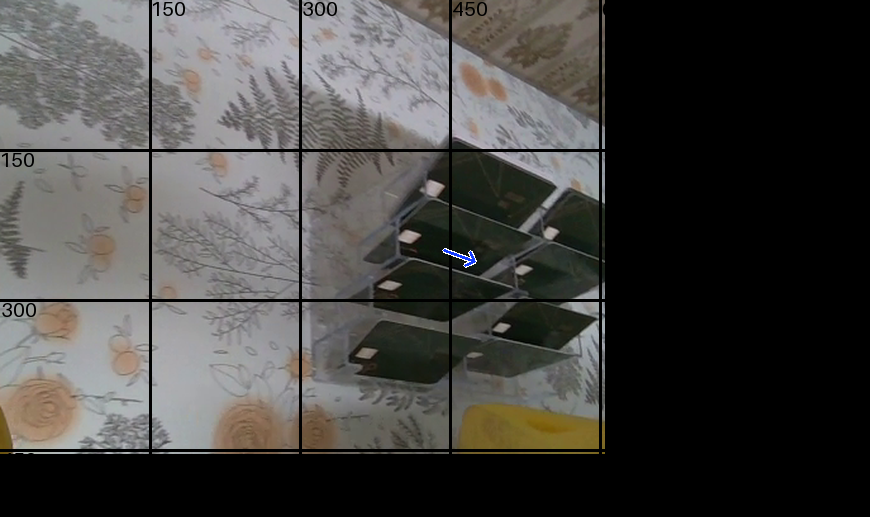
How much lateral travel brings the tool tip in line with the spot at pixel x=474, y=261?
About 0.136 m right, I think.

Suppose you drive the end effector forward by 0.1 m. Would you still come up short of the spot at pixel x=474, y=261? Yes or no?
yes

